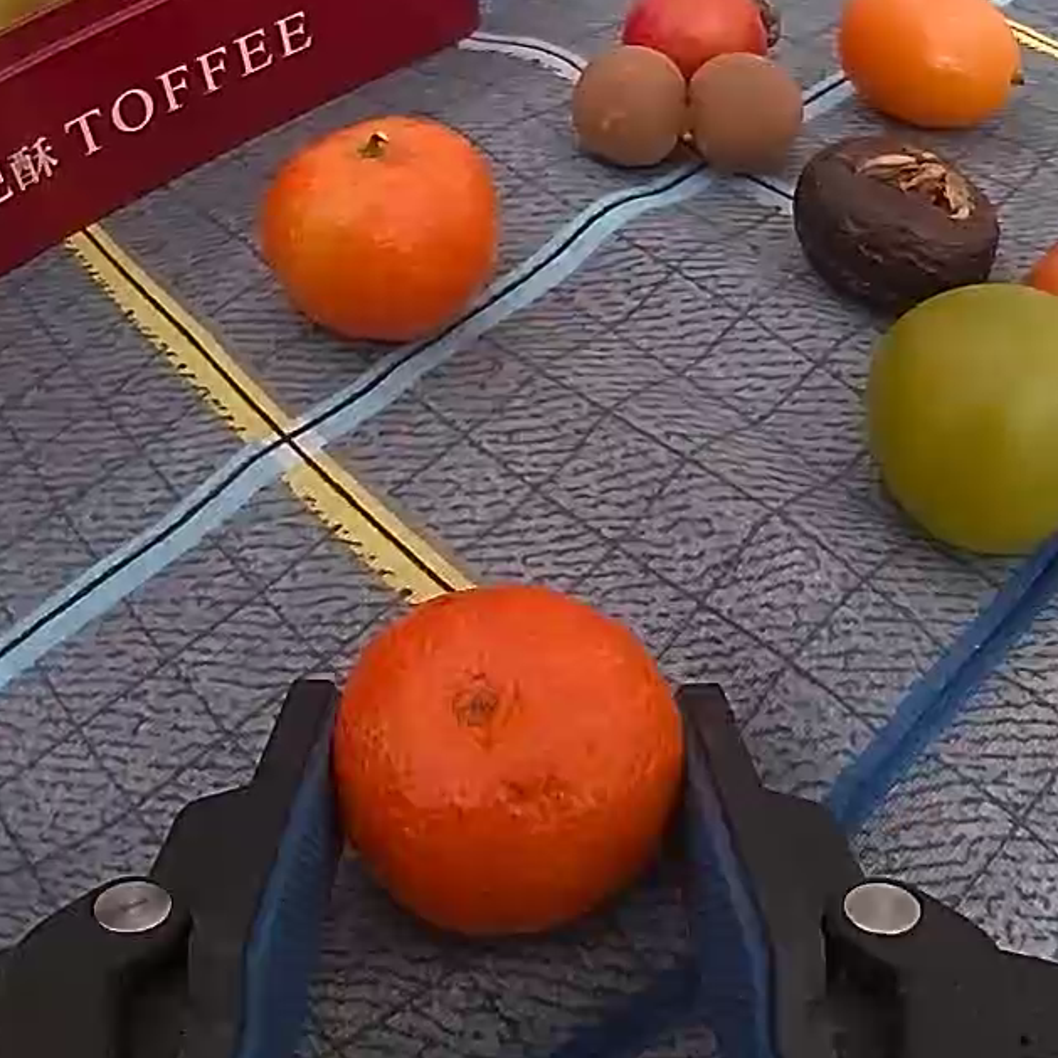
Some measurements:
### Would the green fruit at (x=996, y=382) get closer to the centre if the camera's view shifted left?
No

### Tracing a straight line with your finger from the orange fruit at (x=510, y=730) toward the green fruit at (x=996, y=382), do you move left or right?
Right

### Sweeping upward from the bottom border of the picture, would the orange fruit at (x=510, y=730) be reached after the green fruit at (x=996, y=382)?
No

